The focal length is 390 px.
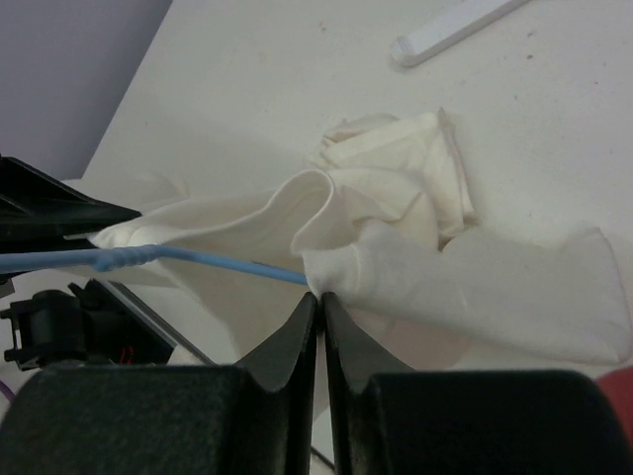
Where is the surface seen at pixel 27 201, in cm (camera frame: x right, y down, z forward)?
(-12.2, -1.7, 15.7)

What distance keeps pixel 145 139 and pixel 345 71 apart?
337mm

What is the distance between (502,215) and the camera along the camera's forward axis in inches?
15.77

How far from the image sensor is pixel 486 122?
16.64 inches

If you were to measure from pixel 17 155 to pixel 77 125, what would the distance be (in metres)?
0.103

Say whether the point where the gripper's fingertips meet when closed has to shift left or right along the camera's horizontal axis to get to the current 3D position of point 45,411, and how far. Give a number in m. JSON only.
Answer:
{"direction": "left", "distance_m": 0.022}

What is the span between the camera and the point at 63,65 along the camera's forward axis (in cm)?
60.4

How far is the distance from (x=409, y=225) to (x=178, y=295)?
0.338 metres

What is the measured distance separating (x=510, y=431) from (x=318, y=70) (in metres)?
0.541

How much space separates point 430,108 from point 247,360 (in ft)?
1.413

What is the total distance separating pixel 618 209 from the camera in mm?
363

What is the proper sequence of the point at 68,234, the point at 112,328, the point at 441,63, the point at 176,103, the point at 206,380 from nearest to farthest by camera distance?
the point at 206,380, the point at 68,234, the point at 441,63, the point at 112,328, the point at 176,103

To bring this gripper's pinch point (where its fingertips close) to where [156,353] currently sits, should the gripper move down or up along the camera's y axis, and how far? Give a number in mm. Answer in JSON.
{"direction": "down", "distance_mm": 132}

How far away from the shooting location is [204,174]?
0.557 metres

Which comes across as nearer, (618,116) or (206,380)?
(206,380)

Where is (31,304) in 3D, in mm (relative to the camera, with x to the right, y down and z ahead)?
(-326, 67, 427)

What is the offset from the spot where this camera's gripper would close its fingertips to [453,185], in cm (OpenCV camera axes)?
(14.2, -8.1, 27.3)

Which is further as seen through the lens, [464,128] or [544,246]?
[464,128]

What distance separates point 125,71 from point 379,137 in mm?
504

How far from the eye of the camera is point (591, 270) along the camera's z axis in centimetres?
35.1

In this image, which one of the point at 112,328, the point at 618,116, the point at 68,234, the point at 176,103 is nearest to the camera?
the point at 68,234

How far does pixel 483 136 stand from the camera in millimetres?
421

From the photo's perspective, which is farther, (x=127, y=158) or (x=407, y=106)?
(x=127, y=158)

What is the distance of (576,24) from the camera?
0.404 m

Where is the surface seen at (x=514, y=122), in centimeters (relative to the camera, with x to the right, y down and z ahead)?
(20.3, -12.9, 41.1)

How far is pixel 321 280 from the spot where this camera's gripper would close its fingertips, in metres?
0.011

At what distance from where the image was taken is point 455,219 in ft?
1.358
